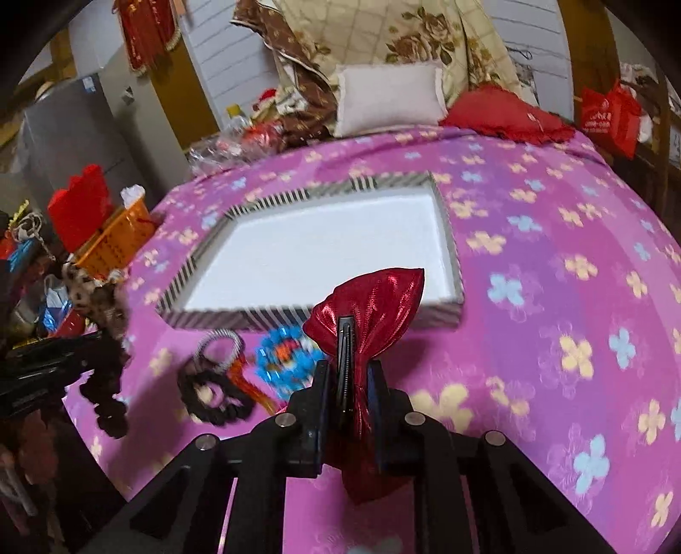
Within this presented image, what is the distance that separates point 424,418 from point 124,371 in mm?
378

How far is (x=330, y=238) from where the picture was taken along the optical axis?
0.312m

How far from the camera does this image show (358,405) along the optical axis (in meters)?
0.100

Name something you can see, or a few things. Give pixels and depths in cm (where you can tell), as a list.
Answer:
- orange beaded strand [248, 387]
- shiny red bow clip [375, 298]: 12.3 cm
- pale pillow [390, 96]: 69.4 cm
- silver hair band [221, 345]
- blue beaded bracelet [285, 362]
- red cushion [507, 115]: 45.1 cm

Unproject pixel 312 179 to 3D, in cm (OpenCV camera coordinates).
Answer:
(-5.8, -23.9, 46.6)

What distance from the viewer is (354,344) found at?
115mm

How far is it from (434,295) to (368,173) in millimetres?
317

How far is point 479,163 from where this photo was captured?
0.380 metres

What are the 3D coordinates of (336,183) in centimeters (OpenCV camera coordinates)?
(-0.9, -16.7, 34.0)

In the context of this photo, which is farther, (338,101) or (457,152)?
(338,101)

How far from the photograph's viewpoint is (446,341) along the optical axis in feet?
0.615

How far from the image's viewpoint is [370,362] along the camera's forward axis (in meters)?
0.109

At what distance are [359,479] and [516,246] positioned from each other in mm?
264

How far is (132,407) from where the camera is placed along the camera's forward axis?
0.215 m

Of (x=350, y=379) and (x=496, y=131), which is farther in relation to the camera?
(x=496, y=131)

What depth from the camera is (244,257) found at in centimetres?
33.8

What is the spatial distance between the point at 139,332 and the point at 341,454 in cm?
36.7

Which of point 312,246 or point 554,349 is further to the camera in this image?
point 312,246
